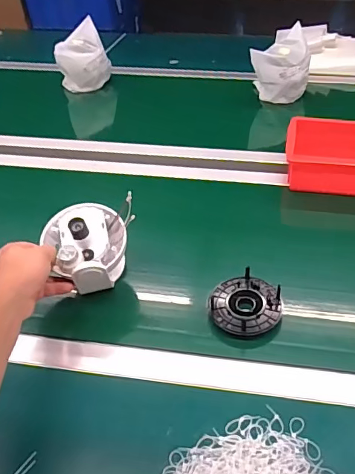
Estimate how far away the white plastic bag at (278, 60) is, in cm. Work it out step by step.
Opposite edges: (296, 21), (296, 100)
Actual size ≈ 19.7 cm
Size in the image = 100 - 21 = 79 px
Focal length ≈ 440 px
Depth = focal length · actual size / size in the image = 440 · 19.7 / 79 = 109.7 cm
